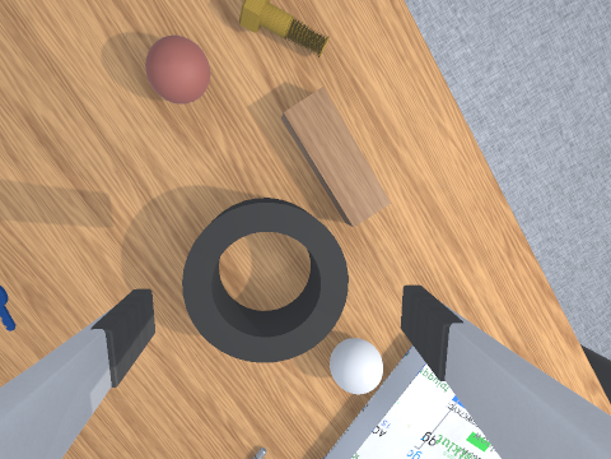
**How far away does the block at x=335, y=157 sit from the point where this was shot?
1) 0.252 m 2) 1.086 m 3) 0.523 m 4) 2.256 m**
1) 0.252 m

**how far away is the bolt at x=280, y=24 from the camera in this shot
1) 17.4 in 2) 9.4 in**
2) 9.4 in

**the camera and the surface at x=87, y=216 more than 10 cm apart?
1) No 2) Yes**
2) Yes

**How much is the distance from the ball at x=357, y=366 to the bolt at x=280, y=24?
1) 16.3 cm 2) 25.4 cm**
2) 25.4 cm

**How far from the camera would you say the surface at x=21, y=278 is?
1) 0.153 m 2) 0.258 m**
2) 0.258 m

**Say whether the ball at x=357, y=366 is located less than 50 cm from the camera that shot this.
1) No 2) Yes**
2) Yes

